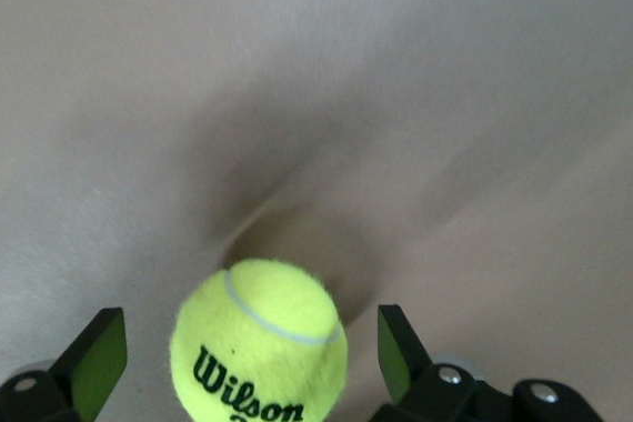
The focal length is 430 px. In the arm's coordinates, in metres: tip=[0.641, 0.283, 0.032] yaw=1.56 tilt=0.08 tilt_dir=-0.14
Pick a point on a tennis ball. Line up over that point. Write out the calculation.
Tennis ball: pixel (259, 341)
Going straight down, the gripper lands at: (251, 313)
Offset right in the image ≈ 0.004 m
Offset up in the image ≈ -0.001 m
Image right, in the arm's axes = (cos(yaw), sin(yaw)) = (cos(1.56), sin(1.56)) = (0.011, 1.000)
Image up, in the arm's axes = (-sin(yaw), cos(yaw)) = (-1.000, 0.011)
Move = offset right × image right + offset up × image up = 0.004 × (0.011, 1.000) + (-0.001) × (-1.000, 0.011) = (0.001, 0.004) m
Target = tip + move = (0.641, 0.283) + (0.001, 0.004) = (0.642, 0.287) m
Length of the move = √(0.001² + 0.004²) = 0.004 m
Lined up before the move (within 0.02 m)? 0.004 < 0.02, so yes
